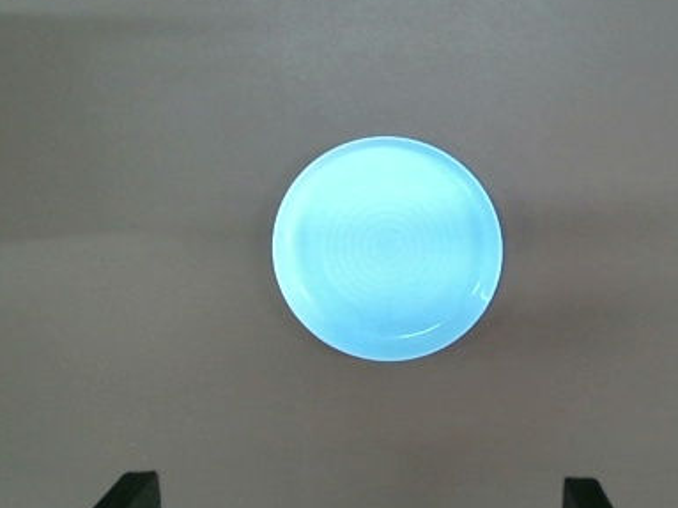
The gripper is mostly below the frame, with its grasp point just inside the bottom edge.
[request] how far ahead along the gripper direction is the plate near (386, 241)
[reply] around 403 mm
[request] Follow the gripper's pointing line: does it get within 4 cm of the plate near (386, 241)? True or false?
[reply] true
